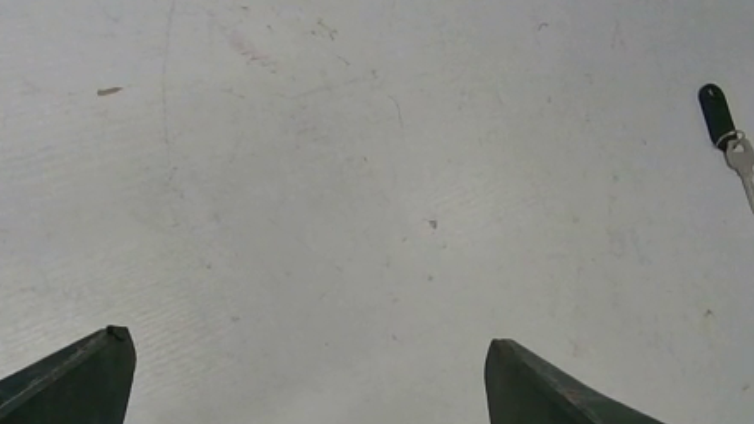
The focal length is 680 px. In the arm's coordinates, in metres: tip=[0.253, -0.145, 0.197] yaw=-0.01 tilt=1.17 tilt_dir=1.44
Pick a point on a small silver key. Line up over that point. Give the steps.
Small silver key: at (739, 154)
Where the gripper would land: (209, 406)
Error right in the image ≈ 0.340 m
Error up in the image ≈ 0.177 m
Image right, in the arm's axes = (cos(yaw), sin(yaw)) = (cos(-0.01), sin(-0.01)) = (1.000, -0.010)
Image up, in the arm's axes = (-sin(yaw), cos(yaw)) = (0.010, 1.000)
Move = error right × image right + error up × image up = 0.340 × (1.000, -0.010) + 0.177 × (0.010, 1.000) = (0.342, 0.174) m
Target = tip + move = (0.253, -0.145) + (0.342, 0.174) = (0.595, 0.029) m
Distance to move = √(0.342² + 0.174²) = 0.384 m
Lined up before moving (within 0.02 m)? 0.384 ≥ 0.02, so no
